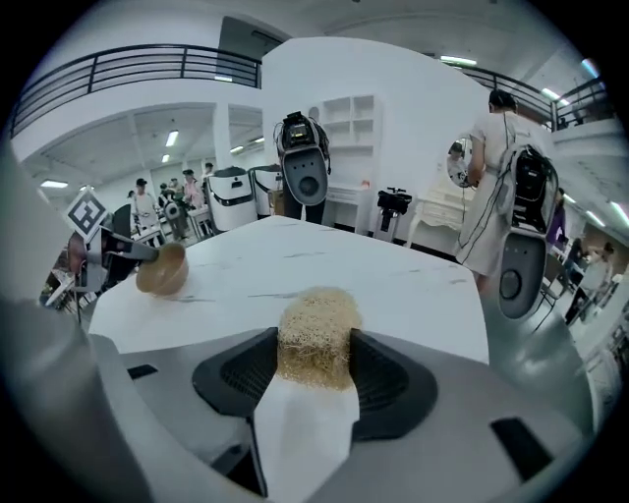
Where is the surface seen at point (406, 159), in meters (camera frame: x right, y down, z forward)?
(1.108, -1.159, 1.438)

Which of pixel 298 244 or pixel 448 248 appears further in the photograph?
pixel 448 248

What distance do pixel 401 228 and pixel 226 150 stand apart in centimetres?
312.4

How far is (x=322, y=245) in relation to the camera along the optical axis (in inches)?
14.70

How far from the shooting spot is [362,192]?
150.3cm

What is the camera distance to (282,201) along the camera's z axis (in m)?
2.225

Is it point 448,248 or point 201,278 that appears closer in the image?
point 201,278

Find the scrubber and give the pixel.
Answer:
[316, 334]

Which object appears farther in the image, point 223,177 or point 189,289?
point 223,177

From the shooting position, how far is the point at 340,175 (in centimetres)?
195.8

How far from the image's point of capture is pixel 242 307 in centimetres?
20.7

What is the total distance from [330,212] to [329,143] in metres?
1.020

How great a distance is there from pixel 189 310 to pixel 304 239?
0.308 meters

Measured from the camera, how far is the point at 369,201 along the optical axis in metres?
1.777

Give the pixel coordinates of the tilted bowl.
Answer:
[162,272]

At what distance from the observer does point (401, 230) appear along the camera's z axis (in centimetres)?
177.3

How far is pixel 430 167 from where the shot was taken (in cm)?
133.2

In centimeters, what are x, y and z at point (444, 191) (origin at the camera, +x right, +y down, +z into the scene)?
(150.9, -74.9, 131.1)

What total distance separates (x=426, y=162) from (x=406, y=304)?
2010mm
